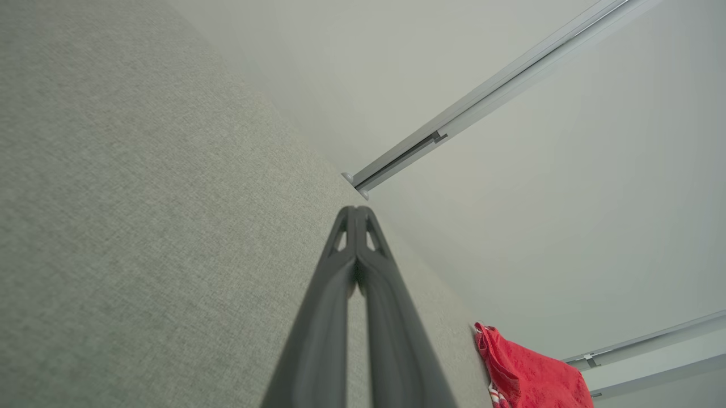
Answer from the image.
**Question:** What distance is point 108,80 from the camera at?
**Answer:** 20.0 cm.

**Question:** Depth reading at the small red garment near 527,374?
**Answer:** 46.5 cm.

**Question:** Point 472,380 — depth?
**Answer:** 37.6 cm.

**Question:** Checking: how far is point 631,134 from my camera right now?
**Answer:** 62.7 cm.

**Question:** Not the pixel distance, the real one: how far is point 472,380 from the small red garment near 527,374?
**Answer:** 16.9 cm.

